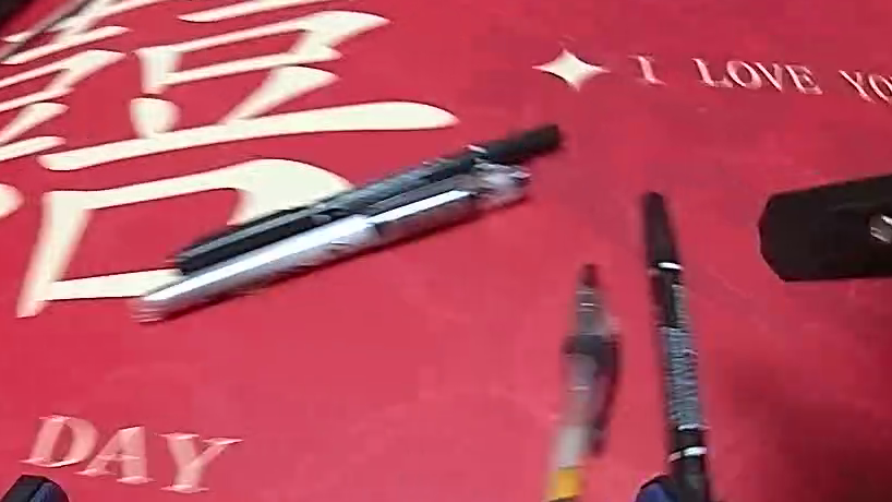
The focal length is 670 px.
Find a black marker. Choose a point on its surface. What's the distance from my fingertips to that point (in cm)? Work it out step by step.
Where the fingertips would meet: pixel (348, 465), depth ≈ 13.1 cm
Black marker: pixel (272, 228), depth ≈ 21.5 cm
Forward = object depth - fingertip depth = 21.5 - 13.1 = 8.4 cm
Right of the fingertips ≈ -2.5 cm
Down from the fingertips ≈ -5.5 cm
Straight-line distance = √(forward² + right² + down²) = √(8.4² + (-2.5)² + (-5.5)²) = 10.3 cm
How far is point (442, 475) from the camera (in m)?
0.16
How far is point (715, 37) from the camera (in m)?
0.26
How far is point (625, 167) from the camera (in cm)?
21.4
